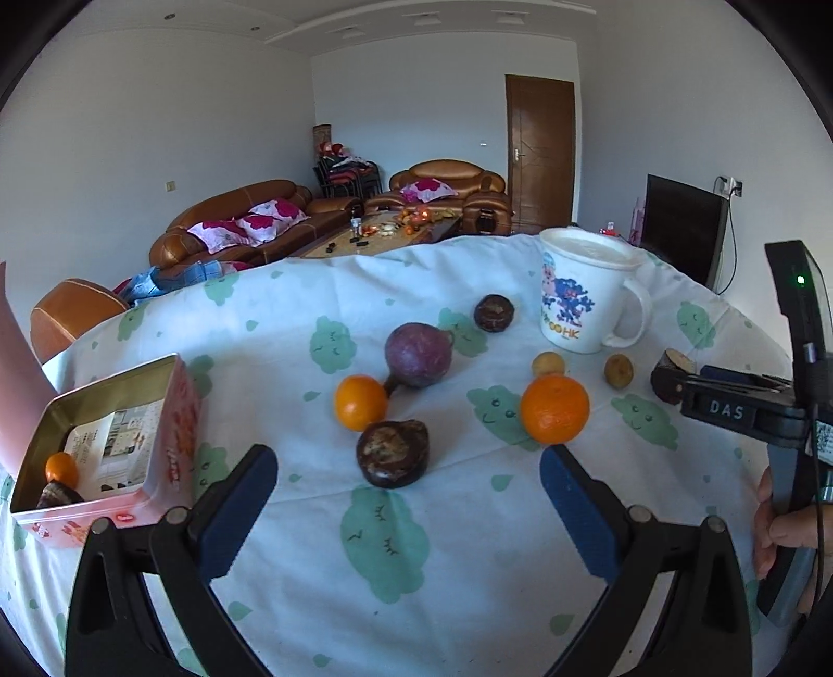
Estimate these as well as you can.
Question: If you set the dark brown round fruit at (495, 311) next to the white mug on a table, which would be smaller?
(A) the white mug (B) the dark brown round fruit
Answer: (B) the dark brown round fruit

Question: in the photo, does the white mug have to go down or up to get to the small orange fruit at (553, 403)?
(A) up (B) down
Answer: (B) down

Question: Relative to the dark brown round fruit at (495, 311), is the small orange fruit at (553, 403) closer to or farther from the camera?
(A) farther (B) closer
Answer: (B) closer

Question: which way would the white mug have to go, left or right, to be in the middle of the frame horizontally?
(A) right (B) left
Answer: (B) left

